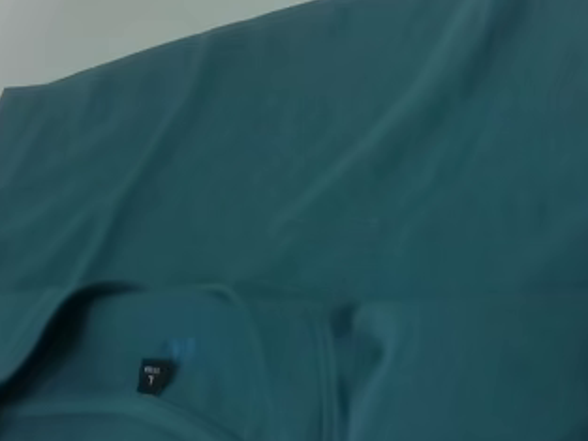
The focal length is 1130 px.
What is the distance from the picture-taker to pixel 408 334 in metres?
0.39

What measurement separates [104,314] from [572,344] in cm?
21.7

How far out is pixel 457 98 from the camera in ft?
1.56

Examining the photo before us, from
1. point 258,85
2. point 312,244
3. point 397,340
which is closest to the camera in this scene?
point 397,340

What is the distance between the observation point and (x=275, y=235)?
1.569 ft

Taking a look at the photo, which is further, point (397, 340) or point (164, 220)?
point (164, 220)

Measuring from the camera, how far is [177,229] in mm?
520

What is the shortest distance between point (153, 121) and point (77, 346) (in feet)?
0.53

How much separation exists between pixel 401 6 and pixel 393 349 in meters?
0.22

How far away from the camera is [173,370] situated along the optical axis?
44.2 centimetres

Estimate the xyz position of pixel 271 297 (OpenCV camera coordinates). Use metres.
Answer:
(-0.009, 0.031, 0.451)

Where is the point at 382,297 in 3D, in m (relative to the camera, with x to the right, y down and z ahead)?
(0.032, 0.028, 0.417)

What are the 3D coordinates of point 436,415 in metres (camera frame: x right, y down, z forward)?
(0.044, 0.061, 0.359)

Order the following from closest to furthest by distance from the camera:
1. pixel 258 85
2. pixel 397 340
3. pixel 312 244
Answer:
pixel 397 340, pixel 312 244, pixel 258 85

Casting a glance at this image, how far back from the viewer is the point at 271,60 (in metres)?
0.58

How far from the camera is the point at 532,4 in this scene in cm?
49.1

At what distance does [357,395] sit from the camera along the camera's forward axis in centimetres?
38.2

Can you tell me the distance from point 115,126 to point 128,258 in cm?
12.0

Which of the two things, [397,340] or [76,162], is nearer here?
[397,340]

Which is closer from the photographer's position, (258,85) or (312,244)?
(312,244)

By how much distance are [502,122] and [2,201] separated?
0.31 m

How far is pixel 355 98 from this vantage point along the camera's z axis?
516 millimetres
